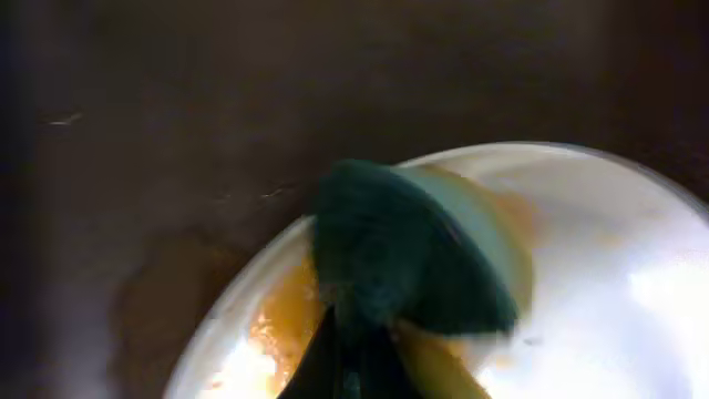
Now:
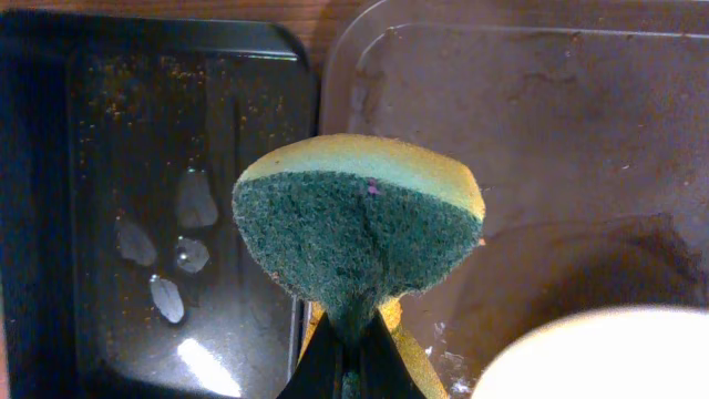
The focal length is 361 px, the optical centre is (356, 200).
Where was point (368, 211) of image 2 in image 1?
moved
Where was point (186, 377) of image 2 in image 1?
out of view
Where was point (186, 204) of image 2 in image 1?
out of view
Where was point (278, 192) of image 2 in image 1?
moved
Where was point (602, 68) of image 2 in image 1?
out of view
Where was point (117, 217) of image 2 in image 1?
out of view
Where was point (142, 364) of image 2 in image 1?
out of view
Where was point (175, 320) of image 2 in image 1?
out of view
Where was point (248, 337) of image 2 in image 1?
out of view
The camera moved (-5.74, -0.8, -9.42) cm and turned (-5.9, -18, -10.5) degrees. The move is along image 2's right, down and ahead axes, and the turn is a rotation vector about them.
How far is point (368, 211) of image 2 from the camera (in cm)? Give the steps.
Same point in image 1: it moved, so can't triangulate
Depth by eye ~ 7.4 cm
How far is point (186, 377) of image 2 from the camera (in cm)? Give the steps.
Same point in image 1: out of view, so can't triangulate
Depth by eye ~ 25.2 cm
